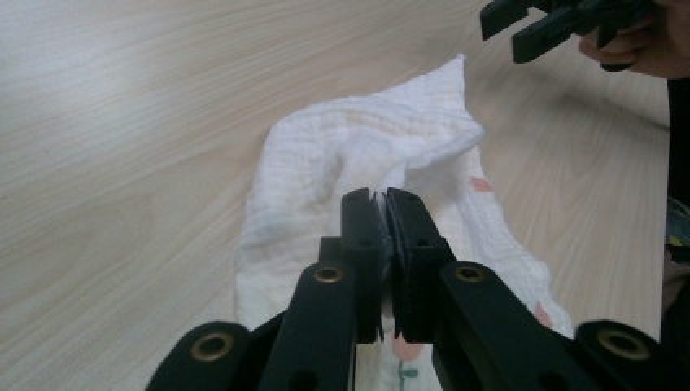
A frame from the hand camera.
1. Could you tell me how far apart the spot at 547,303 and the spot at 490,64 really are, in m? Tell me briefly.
The distance is about 0.258 meters.
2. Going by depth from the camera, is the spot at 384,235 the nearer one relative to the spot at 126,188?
Yes.
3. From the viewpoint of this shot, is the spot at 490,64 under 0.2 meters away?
No.
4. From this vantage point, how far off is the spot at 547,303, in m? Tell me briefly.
Approximately 0.182 meters.
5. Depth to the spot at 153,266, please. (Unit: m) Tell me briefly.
It's 0.155 meters away.
